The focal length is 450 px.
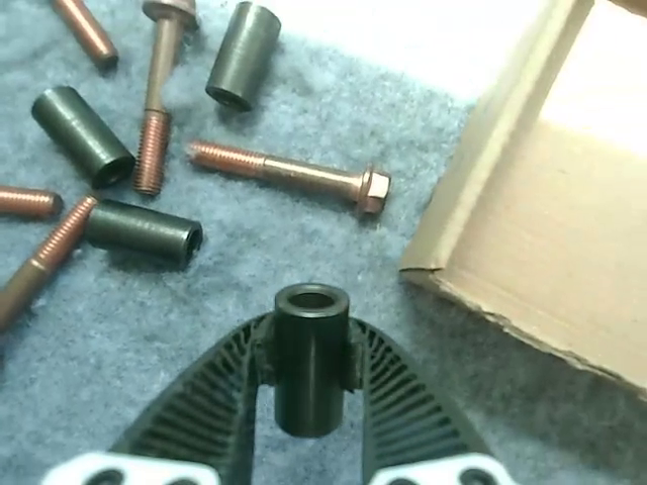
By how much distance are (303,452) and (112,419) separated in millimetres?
69

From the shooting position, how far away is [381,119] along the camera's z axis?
17.4 cm

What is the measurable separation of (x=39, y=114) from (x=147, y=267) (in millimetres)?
63

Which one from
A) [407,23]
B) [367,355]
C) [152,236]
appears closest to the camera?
[367,355]

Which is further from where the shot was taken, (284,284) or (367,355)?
(284,284)

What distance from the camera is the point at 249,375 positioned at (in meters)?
0.099

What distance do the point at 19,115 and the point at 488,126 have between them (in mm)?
168

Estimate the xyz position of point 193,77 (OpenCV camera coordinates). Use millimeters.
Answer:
(-54, -63, 173)

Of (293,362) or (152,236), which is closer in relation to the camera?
(293,362)

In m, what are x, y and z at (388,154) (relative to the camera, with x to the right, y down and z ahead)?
(0.020, -0.034, 0.173)

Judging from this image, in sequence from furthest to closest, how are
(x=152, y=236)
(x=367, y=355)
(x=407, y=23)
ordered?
(x=407, y=23) → (x=152, y=236) → (x=367, y=355)

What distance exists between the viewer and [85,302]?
0.166m

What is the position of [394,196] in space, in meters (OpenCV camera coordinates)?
(0.022, -0.018, 0.172)

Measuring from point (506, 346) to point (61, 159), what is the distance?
179 mm

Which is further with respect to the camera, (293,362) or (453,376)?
(453,376)

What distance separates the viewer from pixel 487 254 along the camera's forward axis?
0.169 meters

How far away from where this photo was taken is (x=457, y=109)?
175mm

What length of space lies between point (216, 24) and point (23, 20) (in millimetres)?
75

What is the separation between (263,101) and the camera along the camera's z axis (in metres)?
0.173

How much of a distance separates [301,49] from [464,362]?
13.3cm

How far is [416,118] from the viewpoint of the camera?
0.572 feet

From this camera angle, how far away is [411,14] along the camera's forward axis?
177mm

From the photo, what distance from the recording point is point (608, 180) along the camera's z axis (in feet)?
0.564
